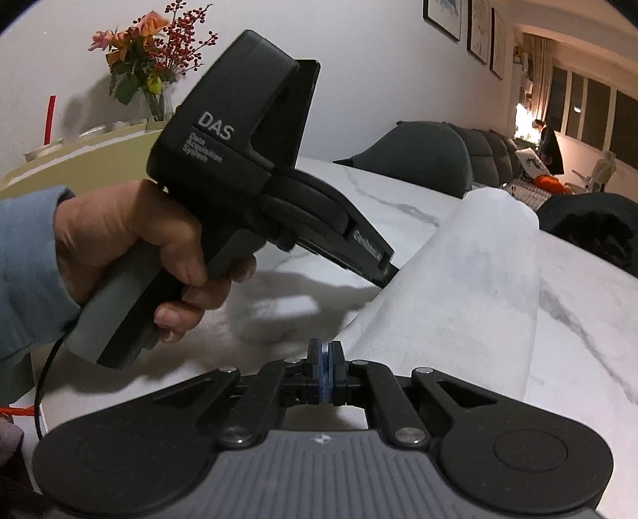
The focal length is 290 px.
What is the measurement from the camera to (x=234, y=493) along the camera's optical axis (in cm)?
4.1

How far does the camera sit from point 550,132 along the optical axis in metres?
2.56

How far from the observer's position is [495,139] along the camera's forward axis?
211.1 centimetres

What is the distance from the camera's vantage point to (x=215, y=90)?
0.10 meters

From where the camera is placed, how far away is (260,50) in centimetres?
10.1

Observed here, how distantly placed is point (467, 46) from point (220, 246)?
232.2 centimetres

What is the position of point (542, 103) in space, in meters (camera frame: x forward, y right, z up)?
(2.832, 3.210, 2.503)

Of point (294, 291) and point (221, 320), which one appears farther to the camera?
point (294, 291)

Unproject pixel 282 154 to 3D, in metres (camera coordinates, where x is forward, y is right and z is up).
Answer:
(0.309, -0.042, 0.135)

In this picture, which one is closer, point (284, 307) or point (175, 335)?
point (175, 335)

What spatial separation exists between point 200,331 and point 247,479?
161 millimetres

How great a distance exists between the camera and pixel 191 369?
16.4 centimetres

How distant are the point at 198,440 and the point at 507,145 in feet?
10.73

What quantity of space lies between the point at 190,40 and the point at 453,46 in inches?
67.40

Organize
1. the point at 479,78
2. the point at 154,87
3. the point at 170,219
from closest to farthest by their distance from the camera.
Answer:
the point at 170,219
the point at 154,87
the point at 479,78

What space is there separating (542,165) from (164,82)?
11.396 ft

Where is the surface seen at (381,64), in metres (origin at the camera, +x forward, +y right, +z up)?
(1.020, 0.257, 0.904)

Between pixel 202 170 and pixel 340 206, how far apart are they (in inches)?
2.36

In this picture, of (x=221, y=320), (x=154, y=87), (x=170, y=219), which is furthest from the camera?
(x=154, y=87)

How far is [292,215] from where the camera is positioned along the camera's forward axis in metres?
0.12

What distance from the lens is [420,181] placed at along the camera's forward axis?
110.7 cm

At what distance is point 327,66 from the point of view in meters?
0.86

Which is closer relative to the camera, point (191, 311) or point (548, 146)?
point (191, 311)
